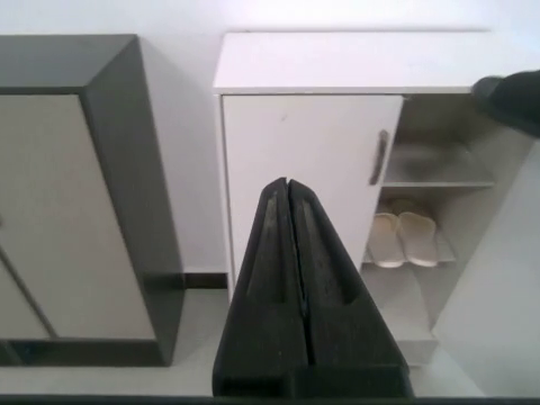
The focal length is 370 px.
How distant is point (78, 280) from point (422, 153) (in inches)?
26.29

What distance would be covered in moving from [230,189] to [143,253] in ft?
0.79

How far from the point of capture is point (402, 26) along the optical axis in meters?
0.66

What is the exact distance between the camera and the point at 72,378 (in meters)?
0.86

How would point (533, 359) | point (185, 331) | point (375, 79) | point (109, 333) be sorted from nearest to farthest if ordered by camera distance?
point (375, 79)
point (533, 359)
point (109, 333)
point (185, 331)

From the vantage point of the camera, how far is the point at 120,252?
2.034 feet

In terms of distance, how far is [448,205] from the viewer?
0.78m

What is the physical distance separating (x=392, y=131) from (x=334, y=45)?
186 mm

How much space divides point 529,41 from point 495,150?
23.8 centimetres

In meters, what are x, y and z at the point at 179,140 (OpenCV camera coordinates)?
(-0.189, -0.129, 0.774)

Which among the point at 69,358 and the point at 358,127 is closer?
the point at 358,127

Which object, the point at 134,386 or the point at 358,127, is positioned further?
the point at 134,386

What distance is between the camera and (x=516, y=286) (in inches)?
23.79

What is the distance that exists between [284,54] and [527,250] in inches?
18.25

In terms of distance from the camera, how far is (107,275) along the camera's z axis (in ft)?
2.16

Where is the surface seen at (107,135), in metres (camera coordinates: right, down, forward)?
(-0.225, -0.092, 0.513)

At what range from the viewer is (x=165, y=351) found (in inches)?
33.57

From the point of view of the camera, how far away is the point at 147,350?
0.85 m

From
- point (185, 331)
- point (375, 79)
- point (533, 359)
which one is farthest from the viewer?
point (185, 331)

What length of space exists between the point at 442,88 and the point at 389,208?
409 millimetres

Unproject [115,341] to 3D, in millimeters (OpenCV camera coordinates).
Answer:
(-338, 302, 804)

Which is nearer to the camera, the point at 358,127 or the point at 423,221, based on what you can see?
the point at 358,127

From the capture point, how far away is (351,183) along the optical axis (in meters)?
0.54
